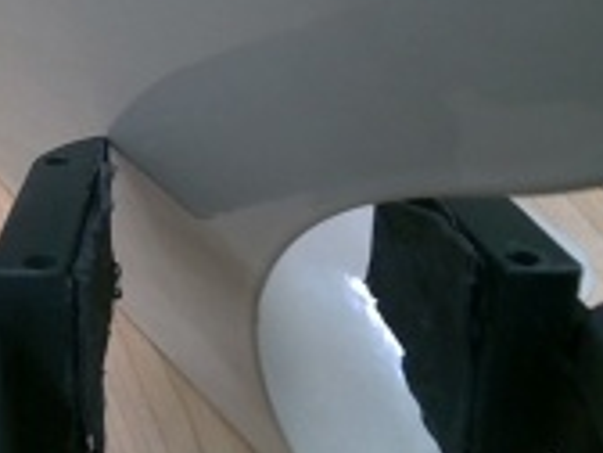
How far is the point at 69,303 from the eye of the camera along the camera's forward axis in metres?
0.070

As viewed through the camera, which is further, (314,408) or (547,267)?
(314,408)

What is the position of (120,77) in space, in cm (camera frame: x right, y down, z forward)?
(-2.1, -1.7, 8.7)

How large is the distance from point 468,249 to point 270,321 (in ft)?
0.279

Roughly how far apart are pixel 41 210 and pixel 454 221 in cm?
4.3

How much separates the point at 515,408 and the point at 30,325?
45 millimetres

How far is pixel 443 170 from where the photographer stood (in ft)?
0.210

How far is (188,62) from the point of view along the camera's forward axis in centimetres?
7.7

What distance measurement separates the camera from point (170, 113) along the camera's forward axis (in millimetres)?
84

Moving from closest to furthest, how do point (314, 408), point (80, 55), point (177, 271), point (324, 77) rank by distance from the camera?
point (324, 77) → point (80, 55) → point (177, 271) → point (314, 408)

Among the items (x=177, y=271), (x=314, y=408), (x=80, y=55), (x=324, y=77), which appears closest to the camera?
(x=324, y=77)

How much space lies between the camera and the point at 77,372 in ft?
0.236

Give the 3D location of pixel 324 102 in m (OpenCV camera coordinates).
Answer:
(0.002, -0.011, 0.068)

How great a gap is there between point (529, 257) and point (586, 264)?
112 mm

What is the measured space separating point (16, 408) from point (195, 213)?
0.032 m

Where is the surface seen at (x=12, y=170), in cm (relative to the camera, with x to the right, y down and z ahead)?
(-6.0, -1.1, 15.6)

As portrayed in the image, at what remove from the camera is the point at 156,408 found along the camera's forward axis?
0.149 metres

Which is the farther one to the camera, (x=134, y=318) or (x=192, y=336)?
(x=134, y=318)

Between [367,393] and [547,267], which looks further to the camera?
[367,393]

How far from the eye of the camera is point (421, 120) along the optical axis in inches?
2.44

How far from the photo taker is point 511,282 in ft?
0.244

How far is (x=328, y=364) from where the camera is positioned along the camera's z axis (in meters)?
0.153

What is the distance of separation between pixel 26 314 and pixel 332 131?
32 millimetres
